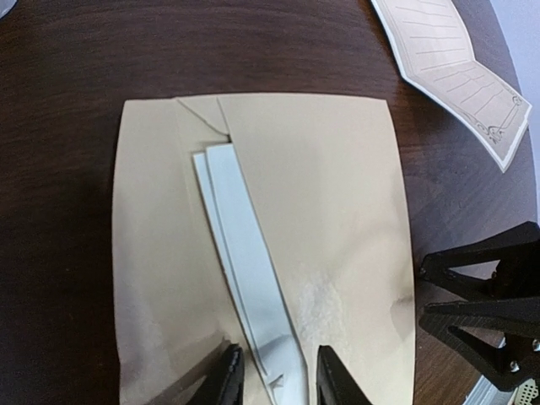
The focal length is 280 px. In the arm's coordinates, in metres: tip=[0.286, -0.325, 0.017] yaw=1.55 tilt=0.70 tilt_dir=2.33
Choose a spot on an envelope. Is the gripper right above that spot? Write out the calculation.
Envelope: pixel (317, 153)
Going straight down, the gripper lands at: (268, 349)
Error right in the image ≈ 0.020 m
Error up in the image ≈ 0.077 m
Image right, in the arm's axes = (cos(yaw), sin(yaw)) = (cos(1.55), sin(1.55)) = (0.021, 1.000)
Image up, in the arm's axes = (-sin(yaw), cos(yaw)) = (-1.000, 0.021)
Move = error right × image right + error up × image up = 0.020 × (0.021, 1.000) + 0.077 × (-1.000, 0.021) = (-0.077, 0.022) m
New position = tip + move = (0.286, -0.325) + (-0.077, 0.022) = (0.209, -0.303) m
Length of the move = √((-0.077)² + 0.022²) = 0.080 m
Lined up (within 0.02 m)? 0.080 ≥ 0.02, so no
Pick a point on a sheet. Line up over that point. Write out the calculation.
Sheet: pixel (426, 29)
Going straight down, the gripper lands at: (268, 349)
Error right in the image ≈ 0.134 m
Error up in the image ≈ 0.200 m
Image right, in the arm's axes = (cos(yaw), sin(yaw)) = (cos(1.55), sin(1.55)) = (0.021, 1.000)
Image up, in the arm's axes = (-sin(yaw), cos(yaw)) = (-1.000, 0.021)
Move = error right × image right + error up × image up = 0.134 × (0.021, 1.000) + 0.200 × (-1.000, 0.021) = (-0.197, 0.138) m
New position = tip + move = (0.286, -0.325) + (-0.197, 0.138) = (0.089, -0.187) m
Length of the move = √((-0.197)² + 0.138²) = 0.241 m
Lined up before the move (within 0.02 m)? 0.241 ≥ 0.02, so no
